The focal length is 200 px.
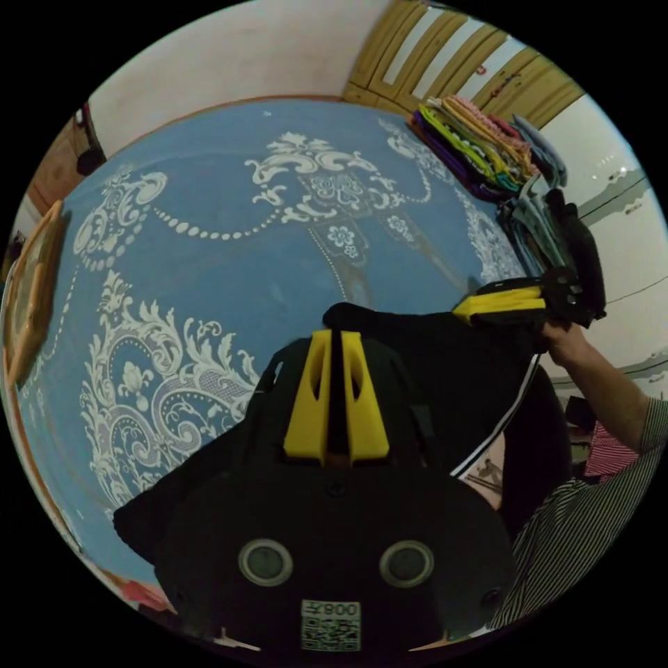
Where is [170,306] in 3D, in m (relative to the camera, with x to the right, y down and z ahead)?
(-0.241, -0.051, 0.217)

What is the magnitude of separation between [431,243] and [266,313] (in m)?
0.37

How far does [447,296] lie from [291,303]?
30.1cm

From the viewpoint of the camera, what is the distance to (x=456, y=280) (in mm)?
372

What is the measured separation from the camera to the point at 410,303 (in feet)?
1.06

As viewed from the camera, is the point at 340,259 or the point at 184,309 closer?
the point at 184,309

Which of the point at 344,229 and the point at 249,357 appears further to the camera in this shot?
the point at 344,229

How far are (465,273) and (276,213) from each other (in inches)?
16.72

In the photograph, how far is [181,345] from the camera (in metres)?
0.22

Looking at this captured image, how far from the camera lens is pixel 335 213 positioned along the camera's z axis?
0.31 meters

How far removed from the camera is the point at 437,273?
0.36 meters

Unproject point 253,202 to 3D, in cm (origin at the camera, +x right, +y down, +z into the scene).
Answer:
(-14.8, -24.5, 27.4)

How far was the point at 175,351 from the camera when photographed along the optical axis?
0.21 metres

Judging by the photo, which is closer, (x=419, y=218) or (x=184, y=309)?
(x=184, y=309)

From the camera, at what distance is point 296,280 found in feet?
0.90

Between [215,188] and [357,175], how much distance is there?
0.31m

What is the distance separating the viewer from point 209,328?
0.23 meters

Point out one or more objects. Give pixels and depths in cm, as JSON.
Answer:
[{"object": "blue bedspread", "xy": [209, 278], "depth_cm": 23.9}]
